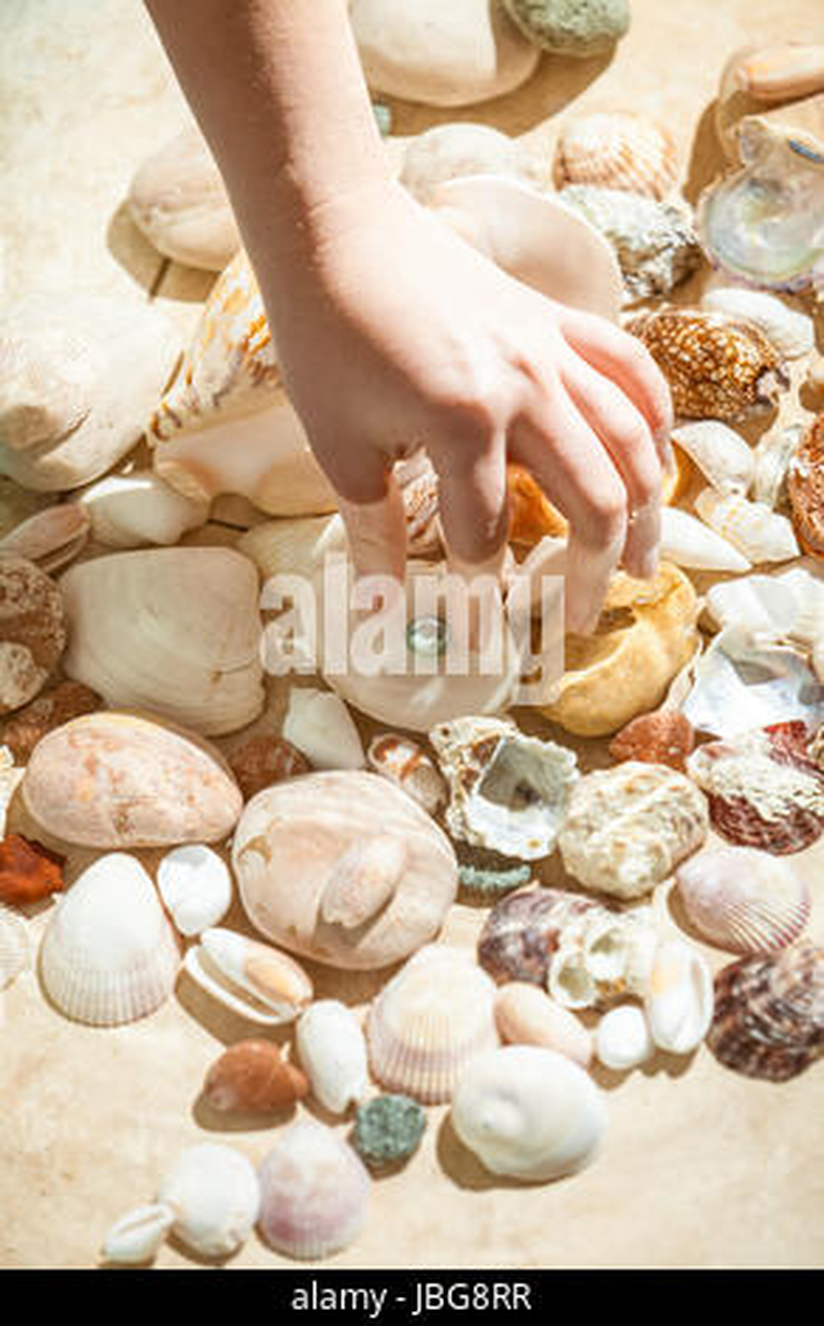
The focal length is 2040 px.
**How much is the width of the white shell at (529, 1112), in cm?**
4.5

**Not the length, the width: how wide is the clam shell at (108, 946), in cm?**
4.3

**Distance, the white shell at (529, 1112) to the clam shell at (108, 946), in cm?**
14.3

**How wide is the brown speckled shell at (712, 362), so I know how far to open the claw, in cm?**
4.1

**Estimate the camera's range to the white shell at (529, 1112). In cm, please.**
60.8

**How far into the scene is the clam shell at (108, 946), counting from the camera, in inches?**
25.4

